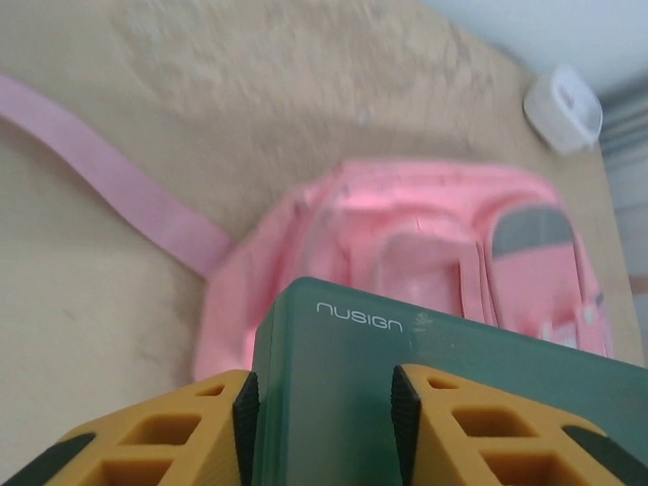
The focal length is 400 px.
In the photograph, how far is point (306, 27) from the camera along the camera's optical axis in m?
0.296

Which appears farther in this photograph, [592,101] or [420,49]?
[592,101]

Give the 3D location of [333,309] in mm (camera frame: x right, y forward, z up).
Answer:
(4, 101, -18)

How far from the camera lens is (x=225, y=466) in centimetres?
6.8

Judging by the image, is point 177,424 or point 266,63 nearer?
point 177,424

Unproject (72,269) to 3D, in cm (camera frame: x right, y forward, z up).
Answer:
(-11.3, 17.8, -1.3)

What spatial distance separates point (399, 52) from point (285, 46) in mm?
127

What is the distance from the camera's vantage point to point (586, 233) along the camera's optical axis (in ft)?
1.646

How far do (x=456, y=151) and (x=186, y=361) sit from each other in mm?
300

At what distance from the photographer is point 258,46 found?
0.875 feet

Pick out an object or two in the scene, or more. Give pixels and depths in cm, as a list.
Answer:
- bag [405, 223]: 19.6 cm
- case [405, 354]: 10.3 cm
- pink strap [111, 177]: 19.4 cm

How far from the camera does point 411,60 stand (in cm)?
36.4

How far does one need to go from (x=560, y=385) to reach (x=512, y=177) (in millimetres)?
200

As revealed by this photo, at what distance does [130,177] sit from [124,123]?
0.031m

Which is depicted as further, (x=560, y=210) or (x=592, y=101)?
(x=592, y=101)

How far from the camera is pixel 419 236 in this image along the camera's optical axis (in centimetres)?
19.9

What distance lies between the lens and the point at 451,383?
7.9cm

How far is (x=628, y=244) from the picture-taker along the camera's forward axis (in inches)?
24.03
